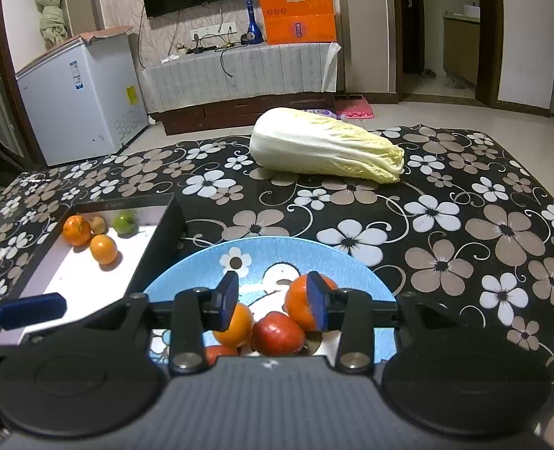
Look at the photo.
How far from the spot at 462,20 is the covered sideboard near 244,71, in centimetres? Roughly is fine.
Straight line: 243 centimetres.
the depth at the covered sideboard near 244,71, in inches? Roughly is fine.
59 inches.
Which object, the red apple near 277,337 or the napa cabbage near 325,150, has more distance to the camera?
The napa cabbage is the farther one.
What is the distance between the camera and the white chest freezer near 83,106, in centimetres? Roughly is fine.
The depth is 144 centimetres.
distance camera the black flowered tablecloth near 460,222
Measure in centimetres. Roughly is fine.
It's about 28 centimetres away.
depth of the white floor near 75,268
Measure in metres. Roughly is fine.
Depth: 0.28 metres.
